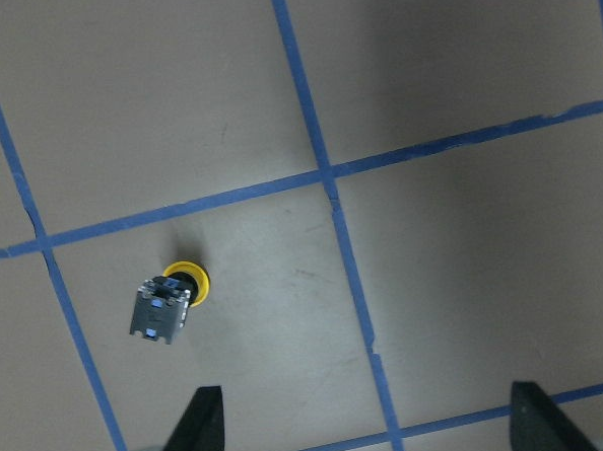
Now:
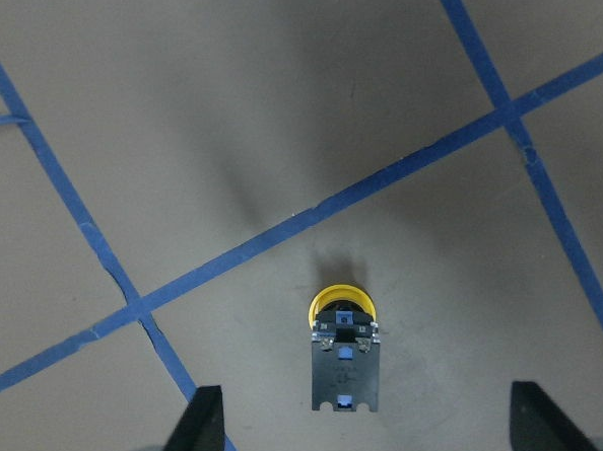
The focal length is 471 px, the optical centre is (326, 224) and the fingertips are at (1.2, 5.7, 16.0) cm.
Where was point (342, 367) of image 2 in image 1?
[153, 311]
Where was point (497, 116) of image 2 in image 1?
[319, 174]
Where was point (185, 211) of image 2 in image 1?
[91, 183]
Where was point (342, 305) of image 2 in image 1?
[177, 275]
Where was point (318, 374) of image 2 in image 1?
[137, 312]
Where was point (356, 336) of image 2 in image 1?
[169, 295]
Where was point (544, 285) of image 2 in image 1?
[328, 297]
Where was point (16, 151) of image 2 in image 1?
out of view
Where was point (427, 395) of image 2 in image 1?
[234, 352]
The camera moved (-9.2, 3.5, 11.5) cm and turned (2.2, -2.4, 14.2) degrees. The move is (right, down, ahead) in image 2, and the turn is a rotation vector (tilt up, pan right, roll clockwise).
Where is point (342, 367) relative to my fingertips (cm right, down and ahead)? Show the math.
In image 1: (153, 311)
Lens distortion: small
Corrected for the turn = (153, 311) rotated by (-2.2, 2.4, -14.2) degrees = (202, 366)
Shift in x = 202 - 342 = -140 px
Pixels from centre = 202 - 326 = -124 px
Depth = (focal length * move right - pixels from centre * move ahead) / shift = (471 * (-9.2) - (-124) * 11.5) / (-140) = (-4333.2 - (-1426)) / (-140) = -2907.2 / (-140) = 20.8 cm
Right of the camera = (x - centre x) * depth / focal length = (342 - 326) * 20.8 / 471 = 0.7 cm
Down from the camera = (y - centre y) * depth / focal length = (367 - 224) * 20.8 / 471 = 6.3 cm
Offset = (right, down, depth) - fingertips = (0.7, 6.3, 20.8) - (1.2, 5.7, 16.0) = (-0.5, 0.6, 4.8) cm
Between the fingers? no
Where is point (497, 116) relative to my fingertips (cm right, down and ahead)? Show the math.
In image 1: (319, 174)
Lens distortion: small
Corrected for the turn = (319, 174) rotated by (-2.2, 2.4, -14.2) degrees = (329, 193)
Shift in x = 329 - 497 = -168 px
Pixels from centre = 329 - 326 = 3 px
Depth = (focal length * move right - pixels from centre * move ahead) / shift = (471 * (-9.2) - 3 * 11.5) / (-168) = (-4333.2 - 34.5) / (-168) = -4367.7 / (-168) = 26.0 cm
Right of the camera = (x - centre x) * depth / focal length = (497 - 326) * 26.0 / 471 = 9.4 cm
Down from the camera = (y - centre y) * depth / focal length = (116 - 224) * 26.0 / 471 = -6.0 cm
Offset = (right, down, depth) - fingertips = (9.4, -6.0, 26.0) - (1.2, 5.7, 16.0) = (8.2, -11.7, 10.0) cm
Between the fingers? no
